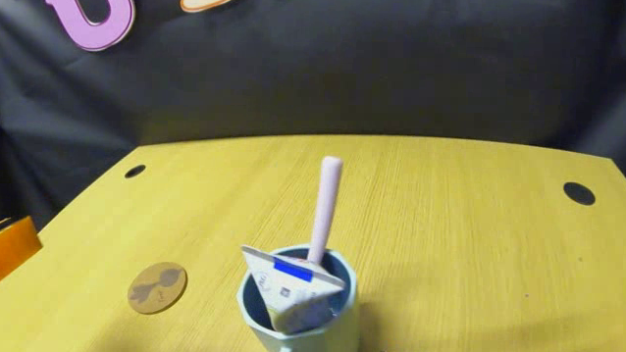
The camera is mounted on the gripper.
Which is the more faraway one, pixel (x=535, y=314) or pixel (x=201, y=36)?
pixel (x=201, y=36)
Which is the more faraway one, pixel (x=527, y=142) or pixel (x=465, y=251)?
pixel (x=527, y=142)
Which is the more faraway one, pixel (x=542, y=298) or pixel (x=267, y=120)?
pixel (x=267, y=120)
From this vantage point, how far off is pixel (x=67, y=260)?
about 39.9 centimeters
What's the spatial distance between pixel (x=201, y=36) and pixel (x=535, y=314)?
about 65.3 centimeters
